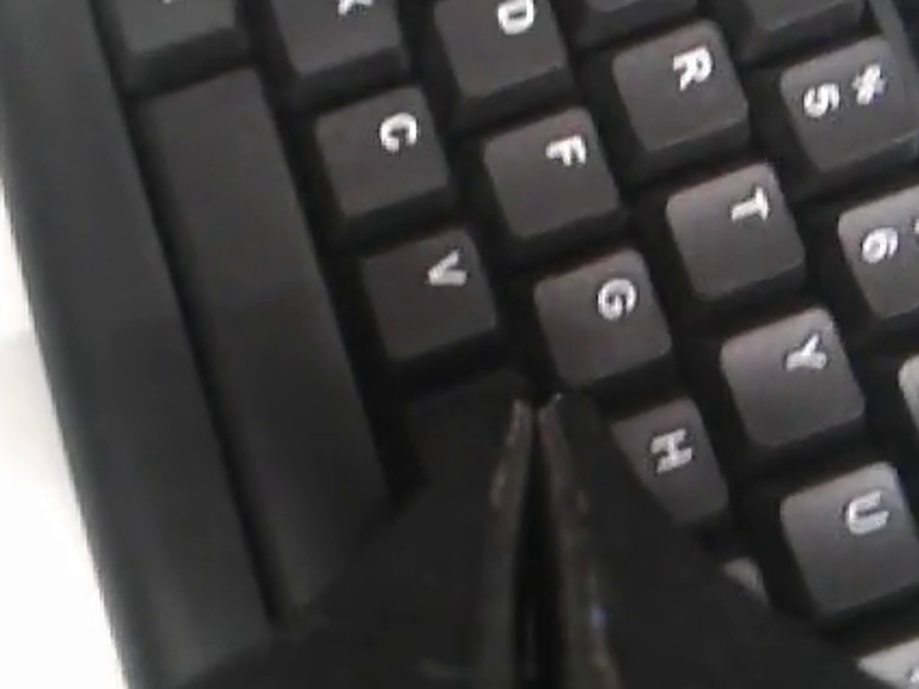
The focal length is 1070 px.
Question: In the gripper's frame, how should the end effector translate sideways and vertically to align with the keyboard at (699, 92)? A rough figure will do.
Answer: 2 cm right, 4 cm up.

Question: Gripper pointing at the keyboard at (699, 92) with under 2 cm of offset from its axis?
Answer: Nope.

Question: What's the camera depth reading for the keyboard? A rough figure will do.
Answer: 13 cm.

